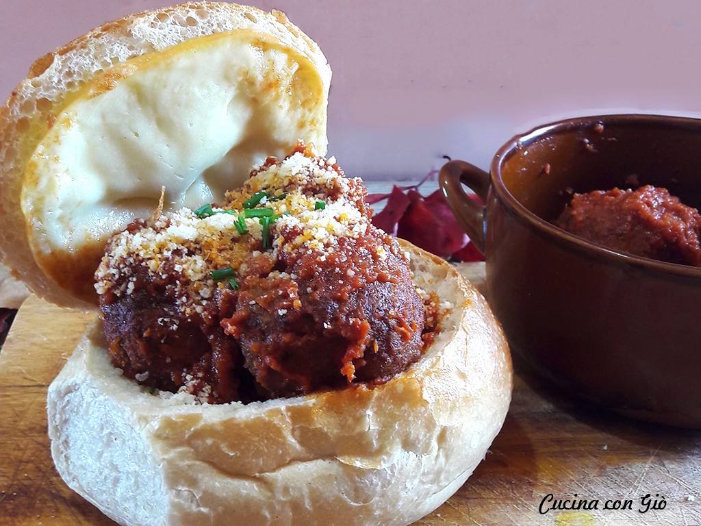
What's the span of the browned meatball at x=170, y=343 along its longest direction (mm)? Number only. 46
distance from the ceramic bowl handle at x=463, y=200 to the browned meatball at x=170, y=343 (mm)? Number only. 132
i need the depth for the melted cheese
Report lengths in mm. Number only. 257
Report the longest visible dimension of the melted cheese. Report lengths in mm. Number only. 87
